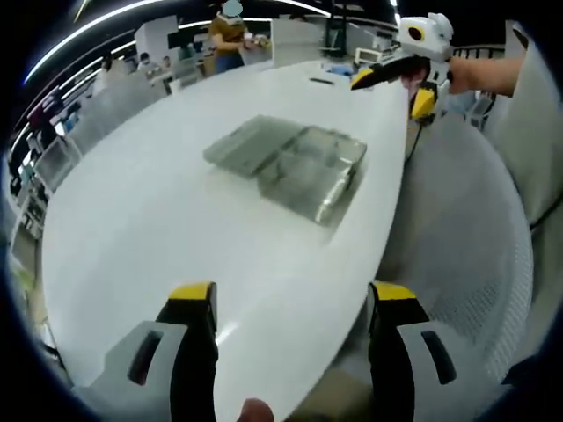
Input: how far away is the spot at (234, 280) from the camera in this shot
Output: 20.0 cm
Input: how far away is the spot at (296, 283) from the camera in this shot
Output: 19.9 cm
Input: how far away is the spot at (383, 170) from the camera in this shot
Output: 32.1 cm
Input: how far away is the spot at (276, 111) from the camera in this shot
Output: 47.7 cm
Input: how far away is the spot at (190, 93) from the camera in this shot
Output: 70.7 cm
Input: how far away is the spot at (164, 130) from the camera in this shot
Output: 45.6 cm
